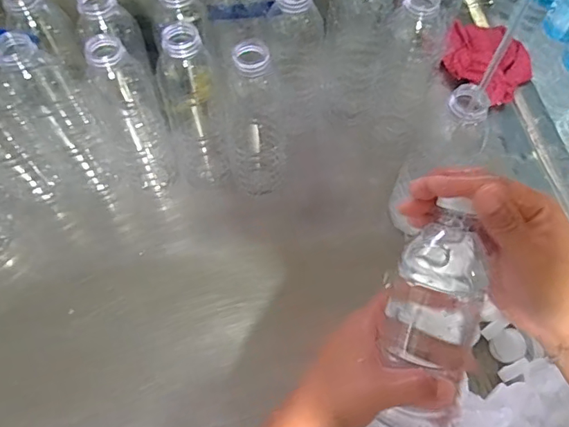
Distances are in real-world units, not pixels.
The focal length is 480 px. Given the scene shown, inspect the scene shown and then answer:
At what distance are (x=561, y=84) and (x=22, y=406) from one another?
28.54 inches

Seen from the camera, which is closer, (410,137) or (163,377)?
(163,377)

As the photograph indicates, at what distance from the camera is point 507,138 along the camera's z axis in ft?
2.037

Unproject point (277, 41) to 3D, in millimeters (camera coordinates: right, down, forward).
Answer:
(-8, -202, 573)

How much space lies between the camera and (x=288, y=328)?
20.12 inches

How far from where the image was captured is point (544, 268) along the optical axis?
0.286m

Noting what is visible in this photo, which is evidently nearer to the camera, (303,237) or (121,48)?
(121,48)

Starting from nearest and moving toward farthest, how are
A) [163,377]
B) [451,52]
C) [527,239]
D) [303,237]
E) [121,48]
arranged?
[527,239] < [121,48] < [163,377] < [303,237] < [451,52]

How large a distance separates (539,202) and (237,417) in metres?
0.347

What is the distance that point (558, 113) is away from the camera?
61.7 cm

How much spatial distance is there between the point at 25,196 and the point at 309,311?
355mm

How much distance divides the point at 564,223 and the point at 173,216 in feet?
1.458

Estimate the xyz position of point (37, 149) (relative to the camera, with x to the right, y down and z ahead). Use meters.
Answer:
(-0.269, -0.070, 0.534)

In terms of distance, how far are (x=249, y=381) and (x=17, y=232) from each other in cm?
32.8

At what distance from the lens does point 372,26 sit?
55.6 centimetres

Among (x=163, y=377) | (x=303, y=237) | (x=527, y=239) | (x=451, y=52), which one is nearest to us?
(x=527, y=239)

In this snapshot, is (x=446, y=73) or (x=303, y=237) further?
(x=446, y=73)

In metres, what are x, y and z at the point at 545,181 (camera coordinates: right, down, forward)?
(0.321, -0.039, 0.588)

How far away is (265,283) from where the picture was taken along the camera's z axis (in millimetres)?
545

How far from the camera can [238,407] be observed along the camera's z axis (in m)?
0.482

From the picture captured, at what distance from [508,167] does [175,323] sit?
45.0cm

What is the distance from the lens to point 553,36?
0.608 meters

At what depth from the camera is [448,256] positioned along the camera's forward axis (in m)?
0.298
